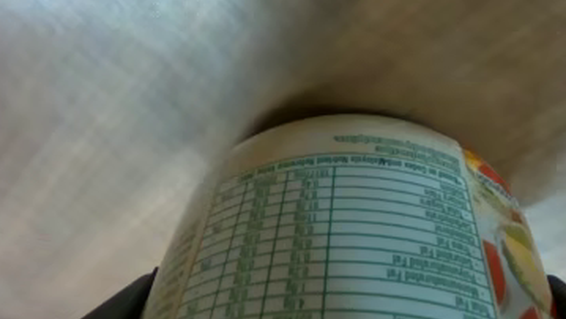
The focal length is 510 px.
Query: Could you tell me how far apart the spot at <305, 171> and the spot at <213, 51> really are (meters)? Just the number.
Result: 0.027
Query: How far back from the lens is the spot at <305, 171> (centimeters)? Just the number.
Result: 7.6
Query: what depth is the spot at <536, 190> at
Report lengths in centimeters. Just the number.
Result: 9.4
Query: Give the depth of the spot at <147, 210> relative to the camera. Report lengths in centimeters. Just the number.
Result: 12.4
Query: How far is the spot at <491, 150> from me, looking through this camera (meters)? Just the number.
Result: 0.089
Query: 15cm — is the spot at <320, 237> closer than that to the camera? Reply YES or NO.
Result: YES.
